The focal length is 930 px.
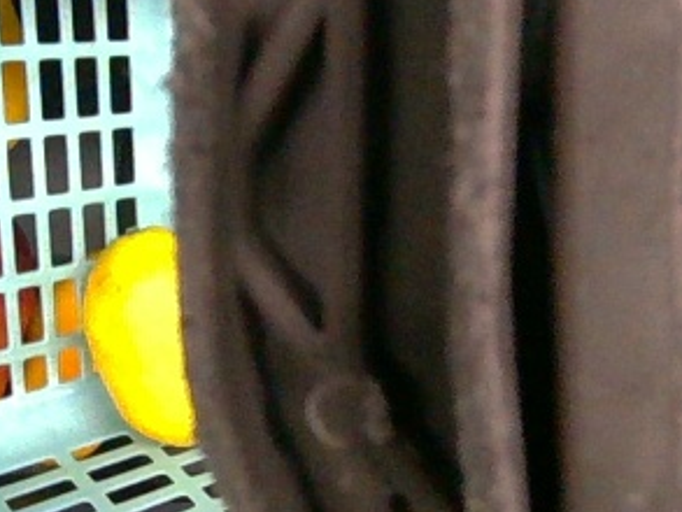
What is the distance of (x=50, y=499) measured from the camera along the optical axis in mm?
321

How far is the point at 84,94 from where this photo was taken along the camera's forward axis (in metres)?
0.341

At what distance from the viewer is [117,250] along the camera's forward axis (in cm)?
34.0

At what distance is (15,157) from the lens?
0.328 m

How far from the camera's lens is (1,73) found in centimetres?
31.5

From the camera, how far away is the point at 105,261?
0.340 metres

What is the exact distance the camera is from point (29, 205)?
0.331 meters

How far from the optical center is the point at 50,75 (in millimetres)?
332

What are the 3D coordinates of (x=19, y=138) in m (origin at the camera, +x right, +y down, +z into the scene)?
(-0.114, -0.042, 0.325)

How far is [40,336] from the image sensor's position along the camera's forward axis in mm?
348
